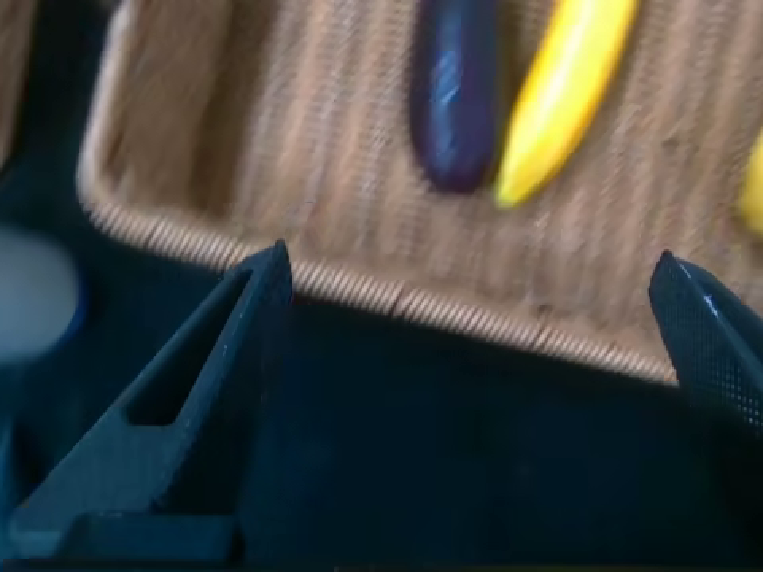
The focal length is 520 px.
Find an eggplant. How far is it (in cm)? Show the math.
Location: (458, 108)
Edges: (409, 96), (507, 96)
Apparent size = 507 - 409 = 98 px
True size ≈ 4.2 cm
Depth = focal length * true size / apparent size = 520 * 4.2 / 98 = 22.3 cm
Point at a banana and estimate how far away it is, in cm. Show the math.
Location: (579, 56)
Edges: (523, 85), (594, 113)
Apparent size = sqrt((594 - 523)^2 + (113 - 85)^2) = 76 px
True size ≈ 3.3 cm
Depth = focal length * true size / apparent size = 520 * 3.3 / 76 = 22.6 cm
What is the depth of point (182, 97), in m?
0.229
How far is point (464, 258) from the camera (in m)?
0.252
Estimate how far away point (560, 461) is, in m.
0.261
